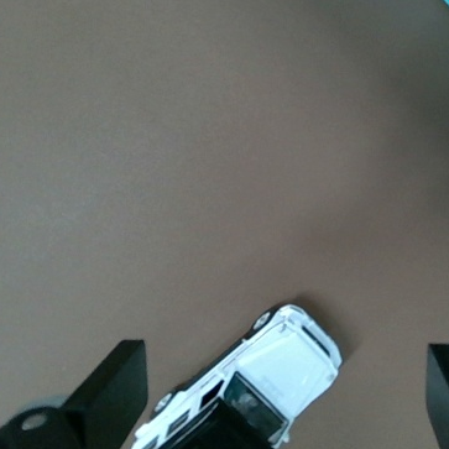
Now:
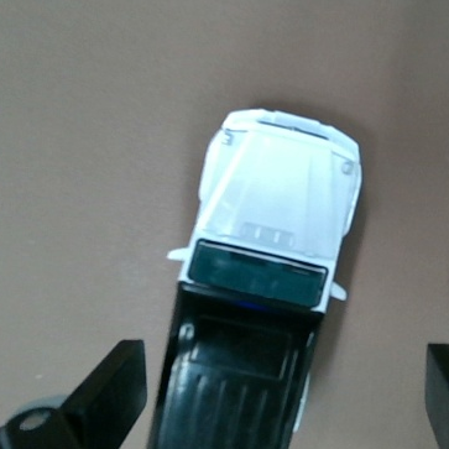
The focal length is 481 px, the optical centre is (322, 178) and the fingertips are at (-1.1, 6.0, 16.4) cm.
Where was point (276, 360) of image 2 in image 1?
out of view
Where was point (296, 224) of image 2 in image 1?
[287, 391]
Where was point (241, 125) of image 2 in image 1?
[293, 325]
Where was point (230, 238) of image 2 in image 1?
[252, 379]
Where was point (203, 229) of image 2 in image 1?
[241, 367]
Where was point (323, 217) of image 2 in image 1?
[302, 395]
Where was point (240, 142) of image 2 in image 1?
[286, 335]
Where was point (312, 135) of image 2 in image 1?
[323, 349]
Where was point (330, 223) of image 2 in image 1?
[304, 400]
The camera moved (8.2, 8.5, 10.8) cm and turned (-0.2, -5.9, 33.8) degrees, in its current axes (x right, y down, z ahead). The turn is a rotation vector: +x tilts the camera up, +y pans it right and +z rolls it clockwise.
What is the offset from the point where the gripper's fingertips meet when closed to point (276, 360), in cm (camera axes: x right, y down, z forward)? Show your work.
Same point in image 1: out of view, so can't triangulate
Depth ≈ 14.0 cm
Right of the camera = (x - centre x) · depth / focal length = (276 - 322) · 14.0 / 481 = -1.3 cm
Down from the camera = (y - centre y) · depth / focal length = (360 - 178) · 14.0 / 481 = 5.3 cm
From the fingertips = (right, down, depth) - fingertips = (-1.3, 5.3, 14.0) - (-1.1, 6.0, 16.4) = (-0.2, -0.7, -2.4) cm
Would the fingertips close on that exact spot? yes
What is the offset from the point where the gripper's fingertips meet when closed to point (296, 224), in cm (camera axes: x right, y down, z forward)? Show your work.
Same point in image 1: (287, 391)
Lens distortion: small
Without the rotation = (287, 391) rotated by (0.2, 5.9, -33.8) degrees = (459, 360)
Parallax in x = 459 - 296 = 163 px
Pixels from centre = 459 - 322 = 137 px
Depth = (focal length · move right - pixels from centre · move ahead) / parallax = (481 · 8.2 - 137 · 10.8) / 163 = (3944.2 - 1479.6) / 163 = 2464.6 / 163 = 15.1 cm
Right of the camera = (x - centre x) · depth / focal length = (296 - 322) · 15.1 / 481 = -0.8 cm
Down from the camera = (y - centre y) · depth / focal length = (224 - 178) · 15.1 / 481 = 1.4 cm
From the fingertips = (right, down, depth) - fingertips = (-0.8, 1.4, 15.1) - (-1.1, 6.0, 16.4) = (0.3, -4.6, -1.3) cm
Would the fingertips close on that exact spot? no
